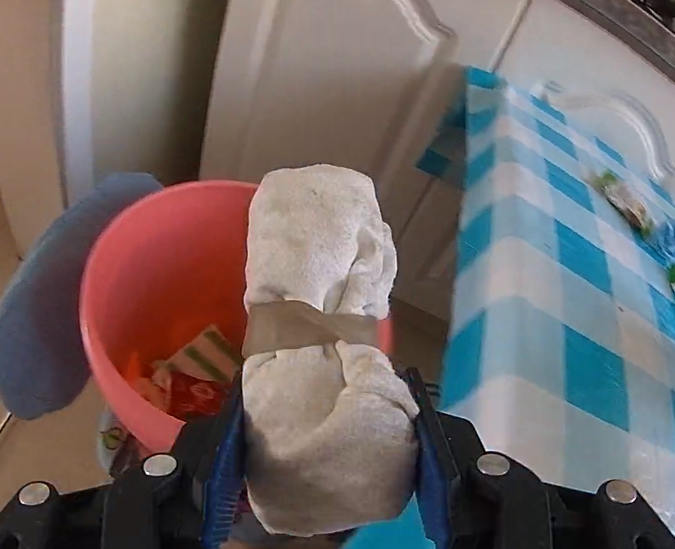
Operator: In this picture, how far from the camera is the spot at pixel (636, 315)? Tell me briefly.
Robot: 27.0 centimetres, roughly.
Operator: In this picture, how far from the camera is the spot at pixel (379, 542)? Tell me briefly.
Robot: 16.2 centimetres, roughly.
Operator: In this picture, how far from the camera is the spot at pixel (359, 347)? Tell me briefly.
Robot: 10.3 centimetres, roughly.
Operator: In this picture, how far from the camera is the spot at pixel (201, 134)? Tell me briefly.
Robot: 89.4 centimetres, roughly.
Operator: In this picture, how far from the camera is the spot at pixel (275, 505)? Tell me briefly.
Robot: 9.1 centimetres, roughly.
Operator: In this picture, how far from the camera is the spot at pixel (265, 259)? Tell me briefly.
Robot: 11.0 centimetres, roughly.
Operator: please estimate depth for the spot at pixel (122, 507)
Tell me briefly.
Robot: Looks like 6.1 centimetres.
